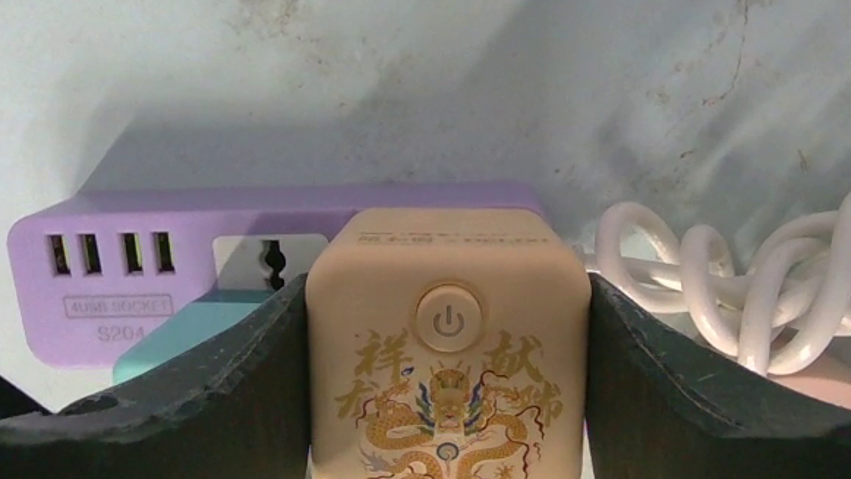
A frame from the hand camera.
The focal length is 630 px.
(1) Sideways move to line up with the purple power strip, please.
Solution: Should be 104 millimetres to the left.
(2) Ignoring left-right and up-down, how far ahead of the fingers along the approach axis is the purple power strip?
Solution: 16 millimetres or so.
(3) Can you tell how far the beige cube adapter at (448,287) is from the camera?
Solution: Roughly 118 millimetres from the viewpoint.
